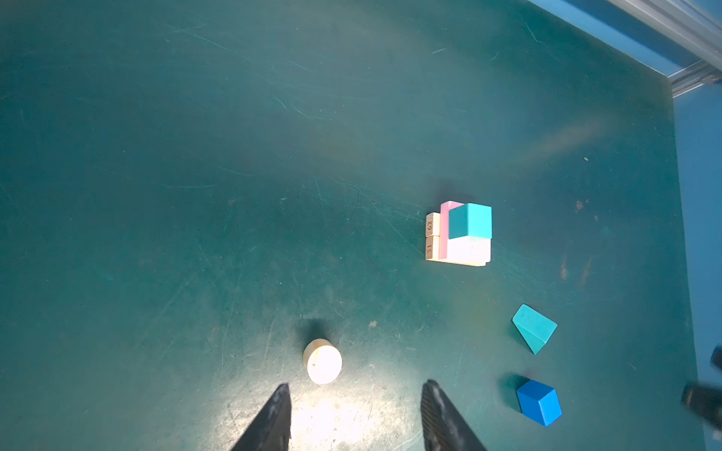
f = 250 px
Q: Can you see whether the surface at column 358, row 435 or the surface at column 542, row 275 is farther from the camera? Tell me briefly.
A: The surface at column 542, row 275, it's more distant.
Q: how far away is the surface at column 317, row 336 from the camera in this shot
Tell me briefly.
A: Depth: 24.5 cm.
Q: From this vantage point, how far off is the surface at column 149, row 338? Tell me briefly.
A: 20.3 cm.
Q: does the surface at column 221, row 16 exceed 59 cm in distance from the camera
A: No
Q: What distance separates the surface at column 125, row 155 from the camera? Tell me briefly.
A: The depth is 20.8 cm.
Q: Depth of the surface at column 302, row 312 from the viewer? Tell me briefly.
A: About 24.2 cm from the camera.
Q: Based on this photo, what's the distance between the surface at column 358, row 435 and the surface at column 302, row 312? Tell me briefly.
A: About 12.7 cm apart.
